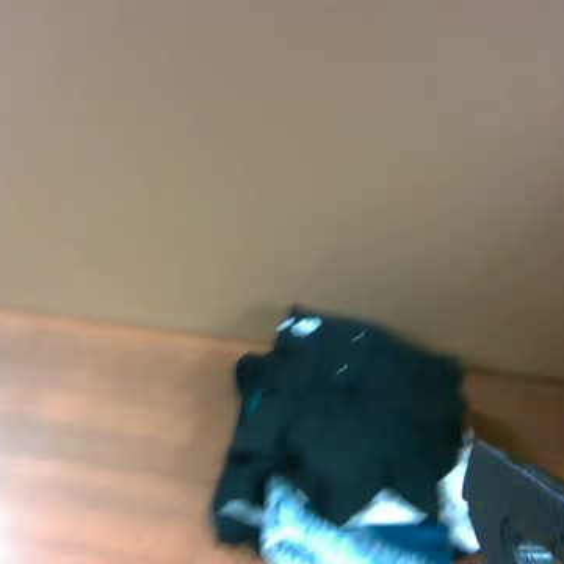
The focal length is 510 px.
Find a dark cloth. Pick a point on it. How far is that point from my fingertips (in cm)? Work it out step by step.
Where the fingertips would meet: pixel (230, 467), depth: about 9.5 cm
Dark cloth: pixel (350, 425), depth: about 49.6 cm
Ahead = object depth - fingertip depth = 49.6 - 9.5 = 40.1 cm
Right of the fingertips: about 11.6 cm
Down from the fingertips: about 10.7 cm
Total distance = sqrt(ahead^2 + right^2 + down^2) = sqrt(40.1^2 + 11.6^2 + 10.7^2) = 43.1 cm
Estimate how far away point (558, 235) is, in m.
0.573
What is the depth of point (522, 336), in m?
0.698
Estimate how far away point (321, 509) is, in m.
0.493
